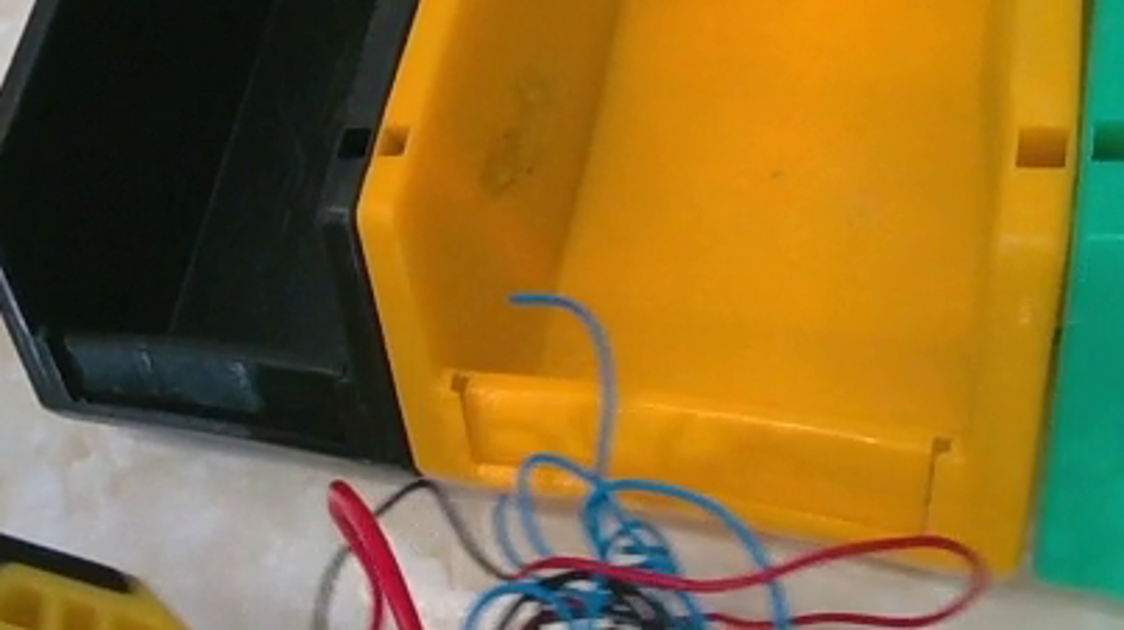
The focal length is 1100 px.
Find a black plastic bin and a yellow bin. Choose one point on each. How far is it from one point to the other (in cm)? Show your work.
Black plastic bin: at (160, 190), depth ≈ 32.2 cm
Yellow bin: at (737, 87), depth ≈ 27.3 cm
Gap in the image plane ≈ 15.7 cm
Depth gap = 32.2 − 27.3 = 4.9 cm
Total distance = √(gap in the image plane² + depth gap²) = √(15.7² + 4.9²) = 16.4 cm
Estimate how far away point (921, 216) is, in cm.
24.2
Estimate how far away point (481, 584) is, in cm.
26.2
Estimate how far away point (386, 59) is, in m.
0.228
